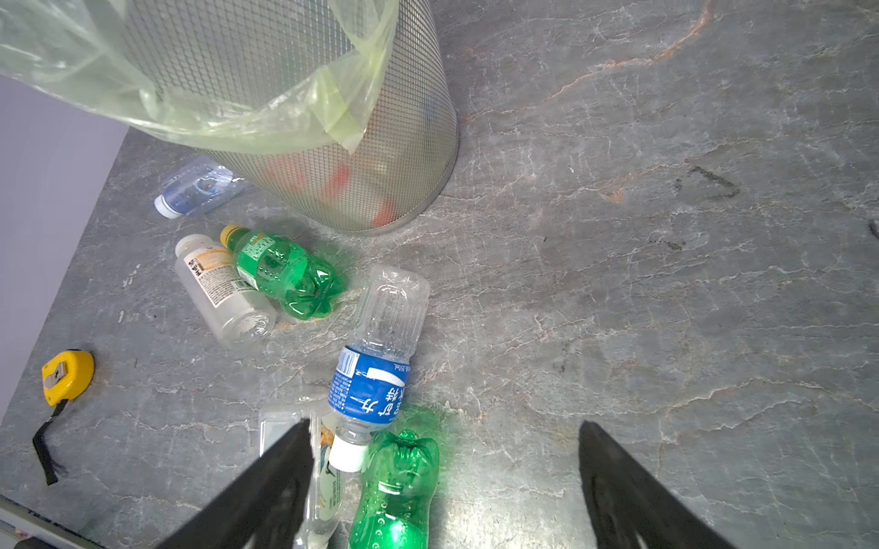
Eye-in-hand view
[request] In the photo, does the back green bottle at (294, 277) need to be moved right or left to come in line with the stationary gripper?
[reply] Right.
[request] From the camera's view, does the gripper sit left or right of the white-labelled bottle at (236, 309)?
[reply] Right.
